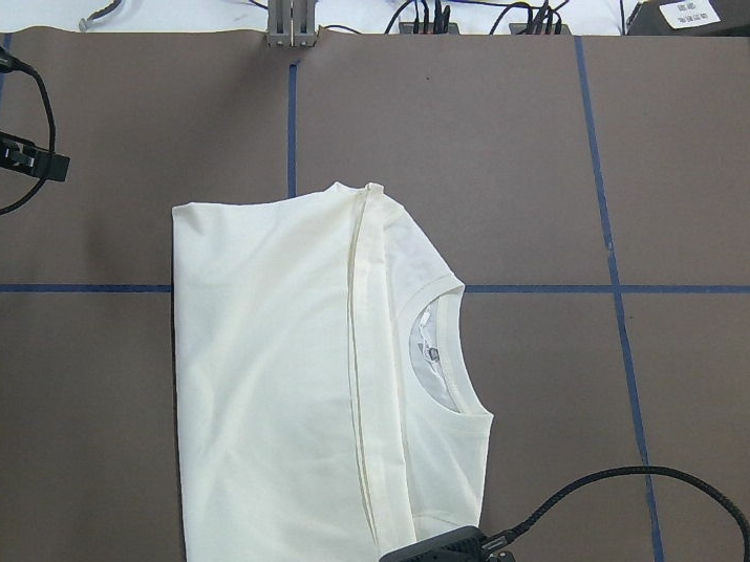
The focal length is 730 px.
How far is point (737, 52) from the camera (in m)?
1.032
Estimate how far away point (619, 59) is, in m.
1.027
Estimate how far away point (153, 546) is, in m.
0.789
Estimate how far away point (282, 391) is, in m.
0.844
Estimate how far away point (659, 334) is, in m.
0.885
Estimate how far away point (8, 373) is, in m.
0.856
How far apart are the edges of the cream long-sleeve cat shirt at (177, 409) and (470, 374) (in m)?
0.340
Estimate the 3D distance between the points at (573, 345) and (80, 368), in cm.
58.4
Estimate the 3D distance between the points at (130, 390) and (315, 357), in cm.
21.8
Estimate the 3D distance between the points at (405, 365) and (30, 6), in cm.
88.5
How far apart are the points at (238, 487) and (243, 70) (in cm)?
59.1
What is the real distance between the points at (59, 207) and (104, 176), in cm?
7.0
